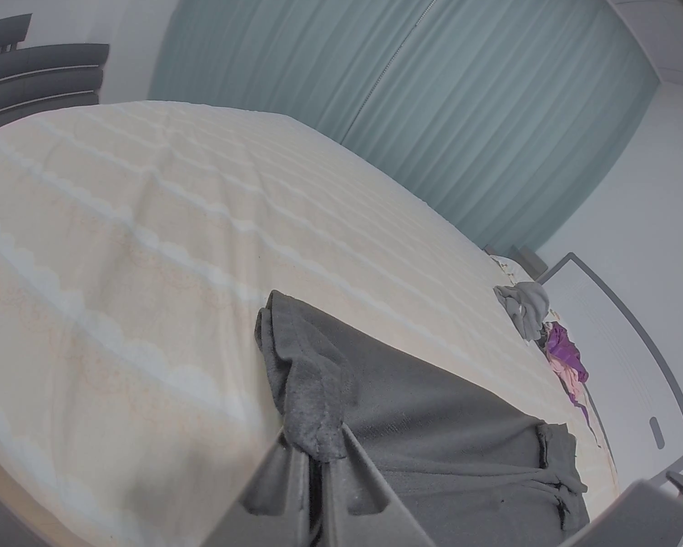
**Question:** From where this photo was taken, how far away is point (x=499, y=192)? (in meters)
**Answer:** 1.507

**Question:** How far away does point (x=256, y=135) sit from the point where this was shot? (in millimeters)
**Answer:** 500

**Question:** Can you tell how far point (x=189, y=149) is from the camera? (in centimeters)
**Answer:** 27.6

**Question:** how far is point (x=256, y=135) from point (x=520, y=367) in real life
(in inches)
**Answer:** 30.0

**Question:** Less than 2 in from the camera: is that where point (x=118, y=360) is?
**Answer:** no

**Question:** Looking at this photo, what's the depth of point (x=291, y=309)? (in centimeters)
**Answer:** 14.8

